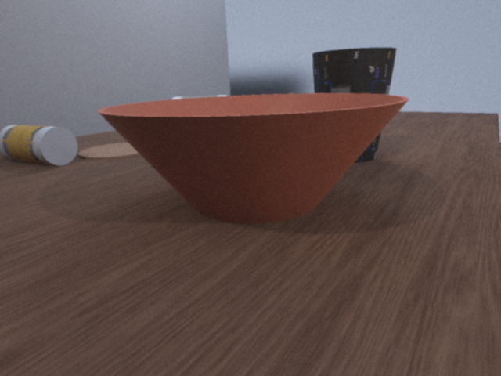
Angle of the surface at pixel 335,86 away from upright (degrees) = 5
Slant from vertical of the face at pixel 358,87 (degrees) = 5
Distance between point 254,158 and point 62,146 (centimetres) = 31.6
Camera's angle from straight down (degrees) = 72
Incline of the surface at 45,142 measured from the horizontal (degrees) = 89
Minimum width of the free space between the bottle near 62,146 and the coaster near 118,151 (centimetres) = 1.1
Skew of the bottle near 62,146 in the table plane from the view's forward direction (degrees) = 62
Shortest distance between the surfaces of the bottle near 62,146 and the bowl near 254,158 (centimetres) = 16.5
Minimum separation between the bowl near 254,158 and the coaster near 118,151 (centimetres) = 14.2
